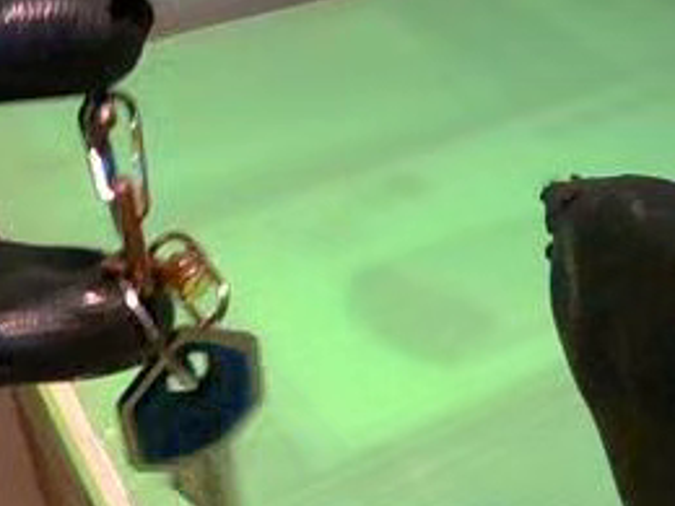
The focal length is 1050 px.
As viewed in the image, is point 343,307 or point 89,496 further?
point 343,307

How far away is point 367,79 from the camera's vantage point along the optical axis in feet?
1.873

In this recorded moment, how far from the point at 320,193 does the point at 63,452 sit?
17.4 centimetres

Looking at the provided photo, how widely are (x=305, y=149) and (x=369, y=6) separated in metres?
0.159

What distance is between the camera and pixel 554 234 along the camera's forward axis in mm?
106

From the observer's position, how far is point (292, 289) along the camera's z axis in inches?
17.41

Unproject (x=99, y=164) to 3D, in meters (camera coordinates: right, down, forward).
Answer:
(-0.030, -0.011, 0.127)

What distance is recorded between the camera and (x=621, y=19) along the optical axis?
2.083 ft

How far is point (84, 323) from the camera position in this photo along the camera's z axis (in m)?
0.131

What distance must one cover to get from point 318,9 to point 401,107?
118 millimetres

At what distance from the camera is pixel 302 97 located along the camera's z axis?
0.555 metres

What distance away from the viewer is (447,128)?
1.764ft

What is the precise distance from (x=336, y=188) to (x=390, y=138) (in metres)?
0.049

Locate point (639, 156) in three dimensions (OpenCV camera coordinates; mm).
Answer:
(142, -47, 522)

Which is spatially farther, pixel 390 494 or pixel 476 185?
pixel 476 185

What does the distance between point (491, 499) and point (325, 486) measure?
0.054 metres

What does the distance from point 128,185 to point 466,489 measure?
267mm

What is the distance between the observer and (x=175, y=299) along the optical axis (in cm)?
13.4

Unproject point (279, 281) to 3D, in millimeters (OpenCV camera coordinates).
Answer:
(-26, 12, 446)

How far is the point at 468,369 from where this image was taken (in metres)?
0.413
